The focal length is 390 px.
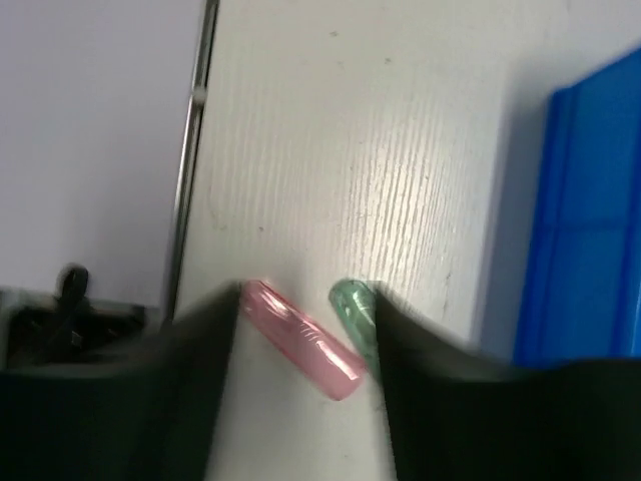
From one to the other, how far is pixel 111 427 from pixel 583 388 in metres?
0.064

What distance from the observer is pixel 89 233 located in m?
0.214

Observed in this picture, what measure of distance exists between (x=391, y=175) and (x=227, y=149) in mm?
95

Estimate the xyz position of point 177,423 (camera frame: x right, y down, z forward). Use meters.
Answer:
(-0.032, 0.040, 0.088)

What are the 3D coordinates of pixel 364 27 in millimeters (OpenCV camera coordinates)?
(25, -128, 227)

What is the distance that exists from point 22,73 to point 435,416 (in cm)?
26.1

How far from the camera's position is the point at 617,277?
0.548 ft

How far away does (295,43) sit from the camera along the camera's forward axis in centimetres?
22.4

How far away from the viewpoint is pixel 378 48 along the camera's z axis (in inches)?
8.98

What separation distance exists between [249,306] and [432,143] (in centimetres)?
14.1

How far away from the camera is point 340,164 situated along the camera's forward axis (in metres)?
0.227

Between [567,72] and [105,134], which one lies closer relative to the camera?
[105,134]

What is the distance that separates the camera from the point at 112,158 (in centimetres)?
21.4

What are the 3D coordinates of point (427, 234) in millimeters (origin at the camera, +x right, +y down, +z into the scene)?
(63, -7, 232)

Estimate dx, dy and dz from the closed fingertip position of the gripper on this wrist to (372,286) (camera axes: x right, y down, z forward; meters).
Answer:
(0.036, 0.007, 0.080)

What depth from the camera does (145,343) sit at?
0.287 feet

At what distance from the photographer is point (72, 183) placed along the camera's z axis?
0.698ft

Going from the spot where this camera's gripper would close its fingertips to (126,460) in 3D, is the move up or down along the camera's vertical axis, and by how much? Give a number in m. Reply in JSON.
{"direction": "down", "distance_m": 0.022}

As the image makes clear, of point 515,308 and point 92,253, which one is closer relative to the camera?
point 92,253

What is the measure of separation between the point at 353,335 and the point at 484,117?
15.1 centimetres

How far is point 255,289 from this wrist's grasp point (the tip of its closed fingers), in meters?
0.077

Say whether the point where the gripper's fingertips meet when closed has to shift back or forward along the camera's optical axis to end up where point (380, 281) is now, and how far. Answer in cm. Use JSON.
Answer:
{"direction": "forward", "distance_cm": 8.0}

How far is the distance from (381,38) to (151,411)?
0.746 feet

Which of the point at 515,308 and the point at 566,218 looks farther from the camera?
the point at 515,308

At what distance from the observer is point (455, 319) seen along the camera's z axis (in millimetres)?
234
